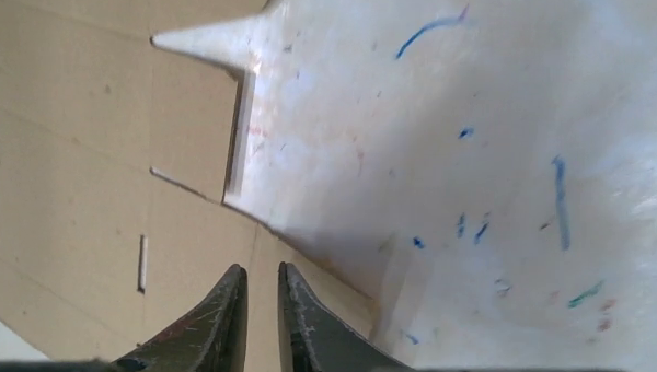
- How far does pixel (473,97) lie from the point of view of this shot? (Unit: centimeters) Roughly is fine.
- 13cm, roughly.
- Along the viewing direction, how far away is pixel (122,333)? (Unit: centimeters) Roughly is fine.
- 22cm, roughly.
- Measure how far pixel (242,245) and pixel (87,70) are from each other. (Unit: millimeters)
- Roughly 93mm.
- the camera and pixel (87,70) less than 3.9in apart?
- nope
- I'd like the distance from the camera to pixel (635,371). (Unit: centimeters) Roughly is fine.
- The depth is 13cm.
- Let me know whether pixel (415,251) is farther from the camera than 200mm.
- nope
